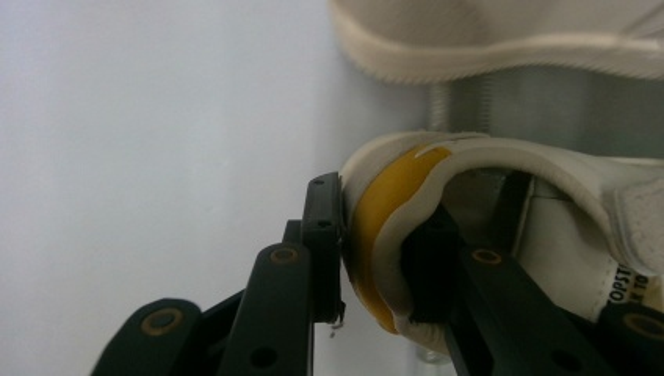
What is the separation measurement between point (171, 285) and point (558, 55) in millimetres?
197

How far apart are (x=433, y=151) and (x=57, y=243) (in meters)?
0.148

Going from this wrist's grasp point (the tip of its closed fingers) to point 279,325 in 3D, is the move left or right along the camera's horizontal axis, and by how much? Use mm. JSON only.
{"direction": "left", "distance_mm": 17}

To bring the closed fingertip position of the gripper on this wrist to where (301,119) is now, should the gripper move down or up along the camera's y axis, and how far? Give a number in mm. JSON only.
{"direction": "up", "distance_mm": 35}

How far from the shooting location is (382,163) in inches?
3.63

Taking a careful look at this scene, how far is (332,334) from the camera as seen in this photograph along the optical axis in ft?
0.527

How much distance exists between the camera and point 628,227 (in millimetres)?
82

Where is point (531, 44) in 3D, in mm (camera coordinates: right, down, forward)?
(87, -62, 146)

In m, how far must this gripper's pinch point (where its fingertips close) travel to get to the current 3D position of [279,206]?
0.046

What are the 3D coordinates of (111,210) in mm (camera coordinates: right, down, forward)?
(-89, 9, 136)

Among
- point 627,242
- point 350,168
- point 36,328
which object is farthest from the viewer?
point 36,328

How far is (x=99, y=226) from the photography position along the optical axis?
137 millimetres

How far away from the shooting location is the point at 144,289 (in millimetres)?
144

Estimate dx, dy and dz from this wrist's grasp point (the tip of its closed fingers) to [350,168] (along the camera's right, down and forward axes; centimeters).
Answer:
(-0.2, -1.3, 0.7)

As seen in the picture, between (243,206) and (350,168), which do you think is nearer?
(350,168)

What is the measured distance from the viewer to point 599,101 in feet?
0.523

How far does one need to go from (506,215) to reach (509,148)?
33mm

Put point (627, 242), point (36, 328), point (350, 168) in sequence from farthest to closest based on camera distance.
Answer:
point (36, 328)
point (350, 168)
point (627, 242)

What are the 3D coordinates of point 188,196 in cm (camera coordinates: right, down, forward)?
(-5.9, 0.4, 14.0)

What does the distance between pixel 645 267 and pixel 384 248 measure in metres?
0.064

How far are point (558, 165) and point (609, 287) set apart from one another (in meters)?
0.035

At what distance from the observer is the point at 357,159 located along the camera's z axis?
0.117 meters

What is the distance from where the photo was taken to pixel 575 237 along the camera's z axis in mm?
90

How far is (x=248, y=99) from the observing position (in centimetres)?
13.7

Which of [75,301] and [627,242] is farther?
[75,301]

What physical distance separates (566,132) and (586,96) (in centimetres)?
1.9
